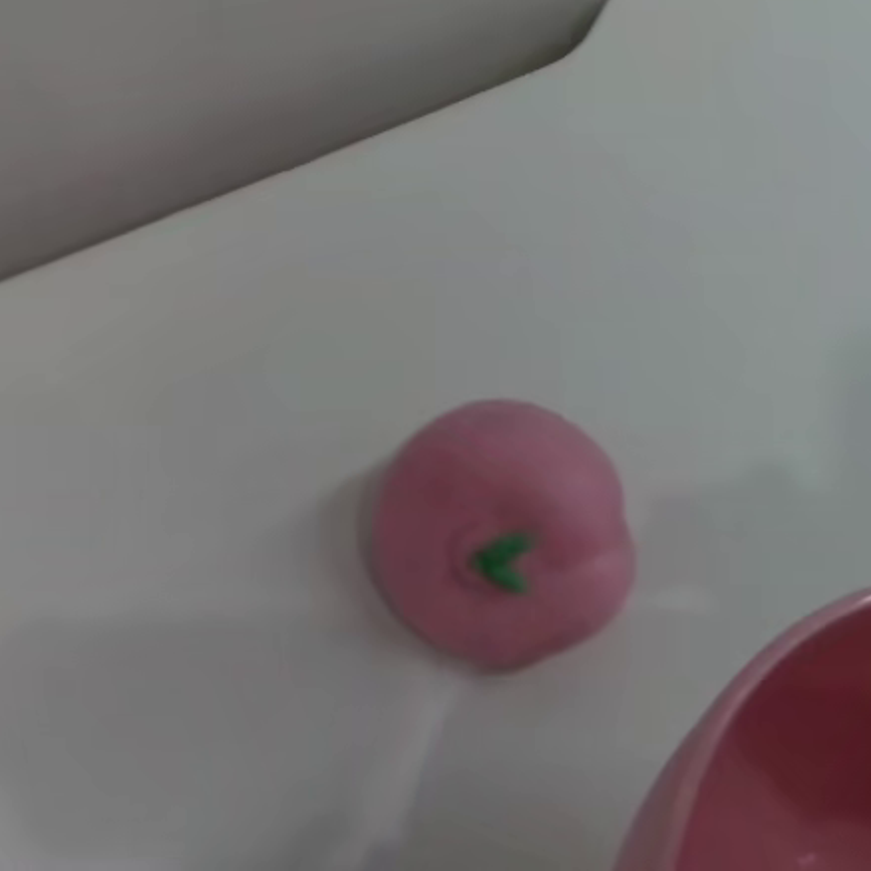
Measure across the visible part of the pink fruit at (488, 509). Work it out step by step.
Actual size ≈ 6.5 cm
Edge pixels: (444, 414), (553, 651)
Apparent size = √((553 - 444)² + (651 - 414)²) = 261 px
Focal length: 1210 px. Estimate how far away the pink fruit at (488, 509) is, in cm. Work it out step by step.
Distance from the camera = focal length · actual size / apparent size = 1210 · 6.5 / 261 = 30.1 cm
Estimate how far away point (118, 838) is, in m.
0.28
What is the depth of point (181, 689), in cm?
29.7
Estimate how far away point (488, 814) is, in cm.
28.2
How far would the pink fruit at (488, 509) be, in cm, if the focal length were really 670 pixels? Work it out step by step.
Distance from the camera = focal length · actual size / apparent size = 670 · 6.5 / 261 = 16.7 cm
